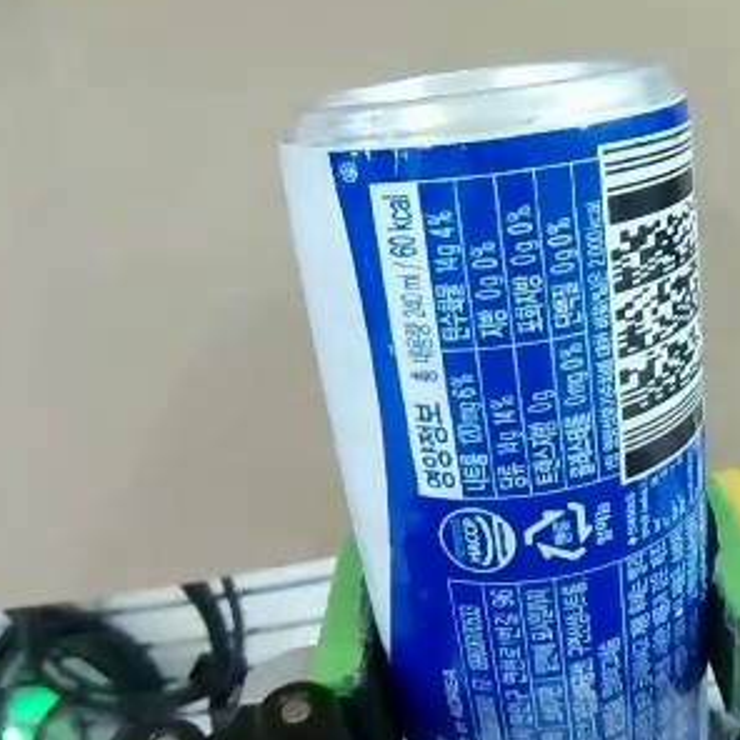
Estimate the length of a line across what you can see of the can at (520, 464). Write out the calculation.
True size ≈ 4.7 cm
Edges: (345, 480), (704, 448)
Size in the image = √((704 - 345)² + (480 - 448)²) = 360 px
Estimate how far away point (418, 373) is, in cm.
10.4
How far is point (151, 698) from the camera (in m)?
0.56
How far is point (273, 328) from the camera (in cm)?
41.8
